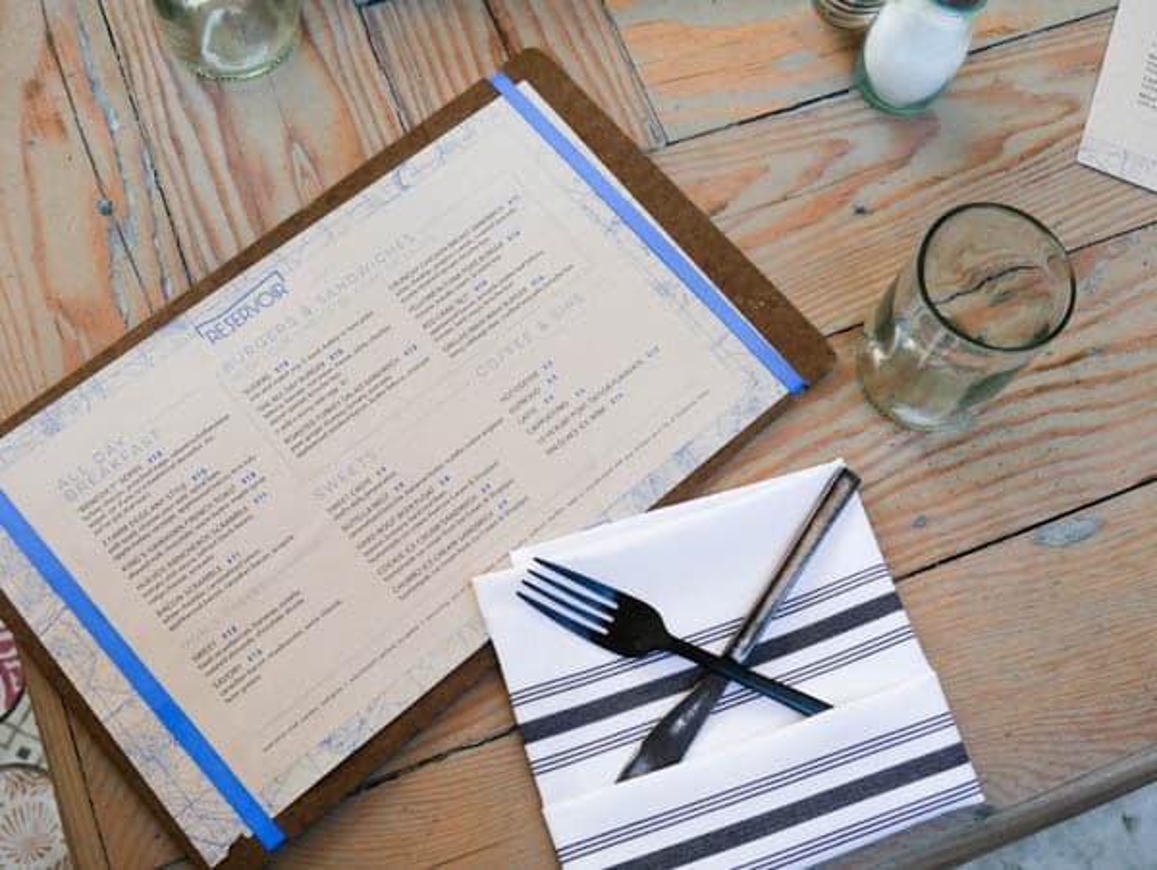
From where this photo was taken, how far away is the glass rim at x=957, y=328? 29.4 in.
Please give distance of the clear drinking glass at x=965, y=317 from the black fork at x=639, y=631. 9.3 in.
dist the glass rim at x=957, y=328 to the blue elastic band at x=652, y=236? 6.5 in.
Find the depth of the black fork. 29.2 in.
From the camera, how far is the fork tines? 29.3 in.
